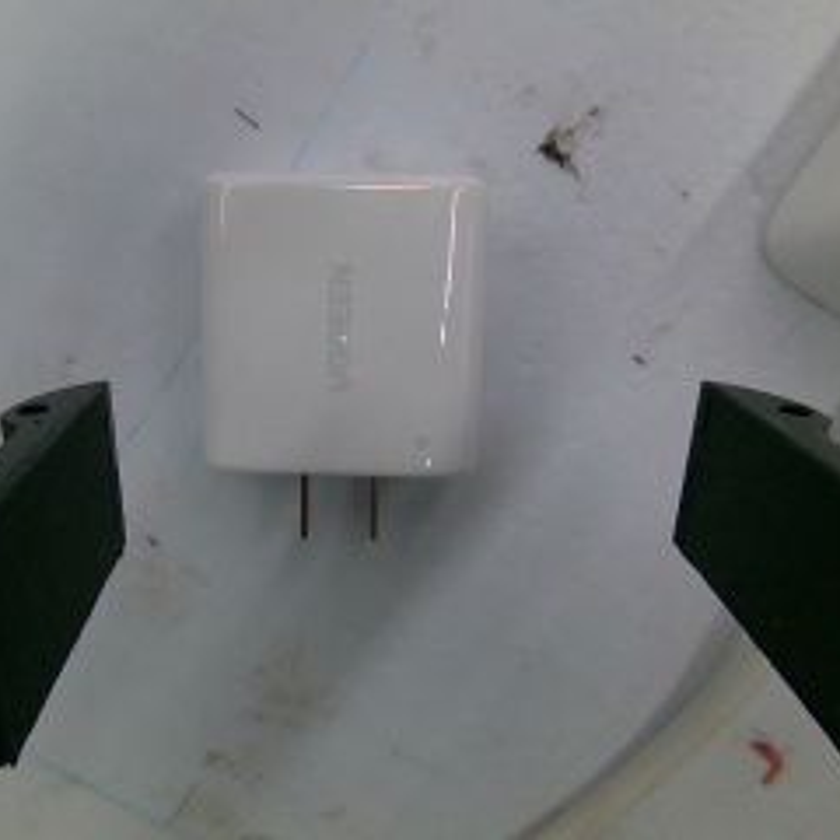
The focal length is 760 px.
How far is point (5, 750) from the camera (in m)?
0.074
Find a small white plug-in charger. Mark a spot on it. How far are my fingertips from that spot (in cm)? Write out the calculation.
Where the fingertips would meet: at (397, 470), depth ≈ 11.4 cm
Small white plug-in charger: at (341, 253), depth ≈ 12.2 cm
Ahead = object depth − fingertip depth = 12.2 − 11.4 = 0.8 cm
Right of the fingertips ≈ -0.8 cm
Down from the fingertips ≈ -3.4 cm
Straight-line distance = √(ahead² + right² + down²) = √(0.8² + (-0.8)² + (-3.4)²) = 3.6 cm
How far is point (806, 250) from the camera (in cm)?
12.9
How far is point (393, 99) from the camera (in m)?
0.141
